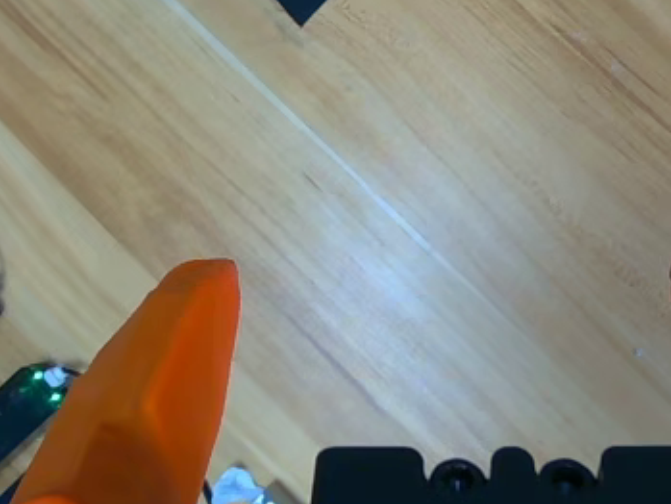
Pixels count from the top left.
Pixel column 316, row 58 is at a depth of 12 in.
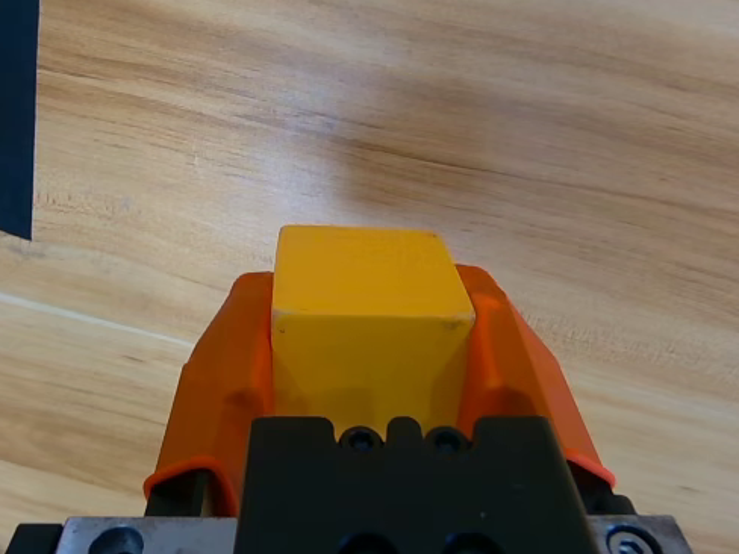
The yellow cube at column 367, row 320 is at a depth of 5 in.
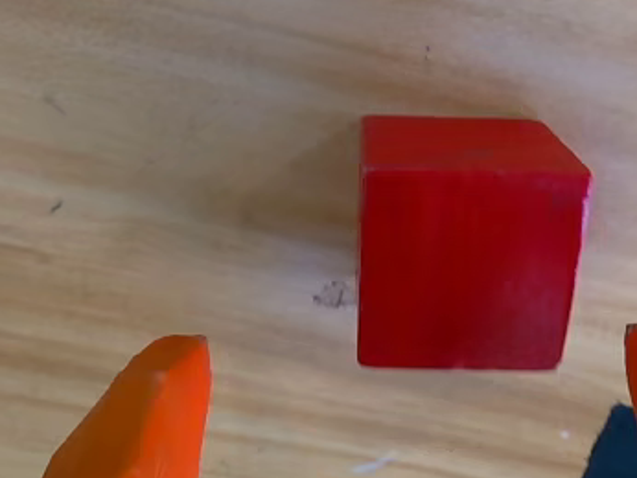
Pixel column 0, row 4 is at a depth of 6 in.
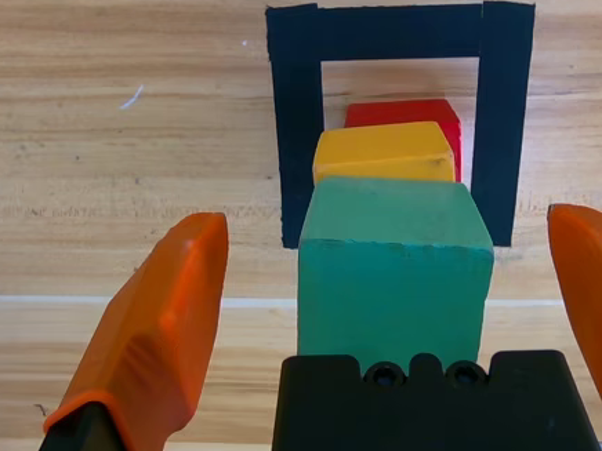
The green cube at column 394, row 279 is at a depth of 4 in.
